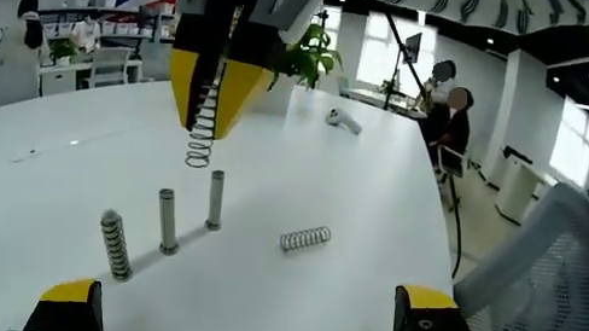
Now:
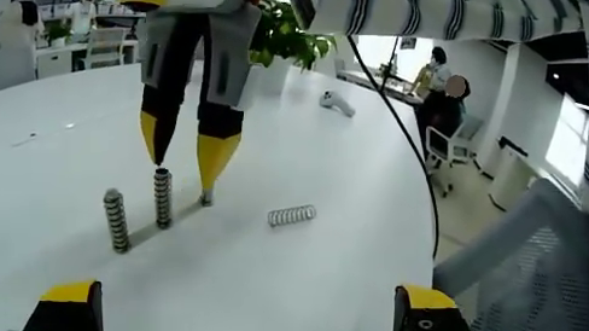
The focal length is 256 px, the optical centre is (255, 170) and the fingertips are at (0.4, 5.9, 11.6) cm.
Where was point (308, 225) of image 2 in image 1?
[323, 247]
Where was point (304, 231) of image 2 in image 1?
[319, 253]
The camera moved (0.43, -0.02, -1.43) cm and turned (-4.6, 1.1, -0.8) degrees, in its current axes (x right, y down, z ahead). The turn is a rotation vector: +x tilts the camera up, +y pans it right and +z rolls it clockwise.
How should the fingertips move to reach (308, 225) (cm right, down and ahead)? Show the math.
Match in image 1: (323, 247)
Lens distortion: small
Corrected for the turn = (323, 247) rotated by (4.6, -1.1, 0.8) degrees = (316, 226)
Disparity in x = 316 − 308 = 8 px, too small to triangulate
Estimated depth ≈ 26.5 cm
Right of the camera ≈ 5.7 cm
Down from the camera ≈ 5.8 cm
From the fingertips = (right, down, depth) − fingertips = (5.7, 5.8, 26.5) − (0.4, 5.9, 11.6) = (5.3, -0.1, 14.9) cm
Between the fingers? no
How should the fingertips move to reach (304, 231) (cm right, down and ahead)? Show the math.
Match in image 1: (319, 253)
Lens distortion: small
Corrected for the turn = (319, 253) rotated by (4.6, -1.1, 0.8) degrees = (311, 231)
Disparity in x = 311 − 304 = 7 px, too small to triangulate
Estimated depth ≈ 25.5 cm
Right of the camera ≈ 5.1 cm
Down from the camera ≈ 6.2 cm
From the fingertips = (right, down, depth) − fingertips = (5.1, 6.2, 25.5) − (0.4, 5.9, 11.6) = (4.7, 0.3, 13.9) cm
Between the fingers? no
